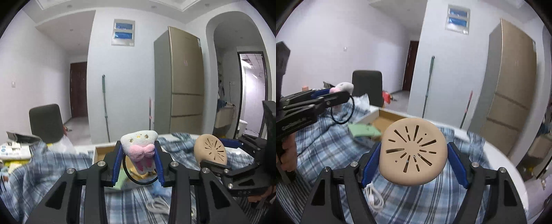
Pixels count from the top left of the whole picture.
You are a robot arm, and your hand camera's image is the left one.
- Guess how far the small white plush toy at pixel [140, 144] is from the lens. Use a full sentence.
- The small white plush toy at pixel [140, 144] is at a depth of 104 millimetres.
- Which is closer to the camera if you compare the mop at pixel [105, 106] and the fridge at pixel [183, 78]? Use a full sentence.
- Of the mop at pixel [105, 106] and the fridge at pixel [183, 78], the camera is closer to the fridge.
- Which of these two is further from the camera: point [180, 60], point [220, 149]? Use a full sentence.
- Of point [180, 60] and point [220, 149], the one farther from the camera is point [180, 60].
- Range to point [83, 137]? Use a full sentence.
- The distance from the camera to point [83, 137] is 2179 millimetres.
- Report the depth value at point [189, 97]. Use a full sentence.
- Looking through the camera, point [189, 97] is about 1120 millimetres away.
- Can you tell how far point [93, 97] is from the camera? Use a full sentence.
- The picture puts point [93, 97] at a depth of 1306 millimetres.
